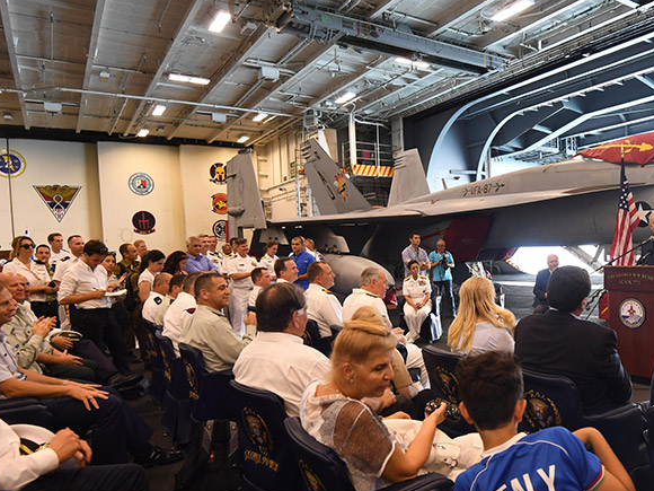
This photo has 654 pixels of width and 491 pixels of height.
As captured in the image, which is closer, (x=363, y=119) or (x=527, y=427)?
(x=527, y=427)

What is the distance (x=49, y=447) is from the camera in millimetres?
1839

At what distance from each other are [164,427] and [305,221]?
24.6 feet

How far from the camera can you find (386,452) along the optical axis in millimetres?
1394

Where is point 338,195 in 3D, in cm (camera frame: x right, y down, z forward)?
(34, -130, 1195)

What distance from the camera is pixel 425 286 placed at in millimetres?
6089

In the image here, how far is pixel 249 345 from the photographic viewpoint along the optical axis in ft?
7.67

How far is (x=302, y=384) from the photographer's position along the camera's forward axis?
212cm

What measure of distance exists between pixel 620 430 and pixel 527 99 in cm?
1355

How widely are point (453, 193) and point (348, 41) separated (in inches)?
153

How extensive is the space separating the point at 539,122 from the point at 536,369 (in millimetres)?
14313

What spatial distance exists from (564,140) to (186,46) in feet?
46.3

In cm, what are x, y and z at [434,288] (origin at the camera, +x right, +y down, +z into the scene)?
(177, 69, 731)

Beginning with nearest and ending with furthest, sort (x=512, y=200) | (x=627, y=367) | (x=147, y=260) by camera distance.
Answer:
(x=627, y=367), (x=147, y=260), (x=512, y=200)

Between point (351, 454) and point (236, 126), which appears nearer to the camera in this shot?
point (351, 454)

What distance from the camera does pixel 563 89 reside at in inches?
476

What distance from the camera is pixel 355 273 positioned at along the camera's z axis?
7.65m

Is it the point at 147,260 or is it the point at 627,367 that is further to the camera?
the point at 147,260

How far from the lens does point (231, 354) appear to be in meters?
2.97

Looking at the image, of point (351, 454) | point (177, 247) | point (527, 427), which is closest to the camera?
point (351, 454)

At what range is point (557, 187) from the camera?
691cm

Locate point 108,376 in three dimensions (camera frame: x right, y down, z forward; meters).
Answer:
(-1.90, 1.15, 4.25)

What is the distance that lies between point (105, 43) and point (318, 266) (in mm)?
9752
